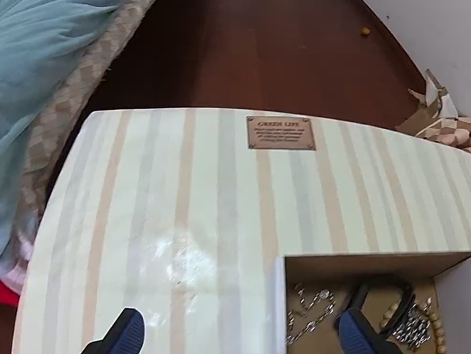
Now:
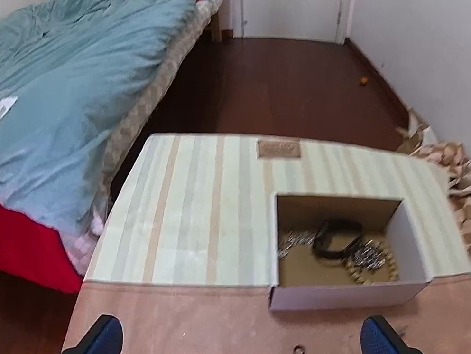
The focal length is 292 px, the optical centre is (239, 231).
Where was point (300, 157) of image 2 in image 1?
[313, 148]
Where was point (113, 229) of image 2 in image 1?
[35, 281]
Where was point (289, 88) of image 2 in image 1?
[281, 36]
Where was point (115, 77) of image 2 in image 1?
[39, 37]
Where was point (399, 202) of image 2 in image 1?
[469, 255]
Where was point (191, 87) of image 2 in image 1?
[167, 35]
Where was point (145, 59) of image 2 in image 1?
[92, 5]
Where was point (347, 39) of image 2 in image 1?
out of view
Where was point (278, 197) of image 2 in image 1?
[287, 258]
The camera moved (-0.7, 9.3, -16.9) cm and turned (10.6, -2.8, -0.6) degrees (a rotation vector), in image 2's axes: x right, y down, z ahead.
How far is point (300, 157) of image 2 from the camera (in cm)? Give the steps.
Match in image 1: (313, 148)
Lens distortion: small
Without the rotation = (313, 148) rotated by (-10.6, 2.8, 0.6) degrees = (326, 204)
Shift in y = 204 - 157 = 47 px
Pixels from centre = 204 - 231 = -27 px
Depth = (focal length * move down - pixels from centre * move ahead) / shift = (292 * 9.3 - (-27) * (-16.9)) / 47 = (2715.6 - 456.3) / 47 = 2259.3 / 47 = 48.1 cm
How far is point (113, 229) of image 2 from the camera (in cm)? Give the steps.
Match in image 1: (35, 281)
Lens distortion: too large to triangulate
Estimated depth: about 40.2 cm
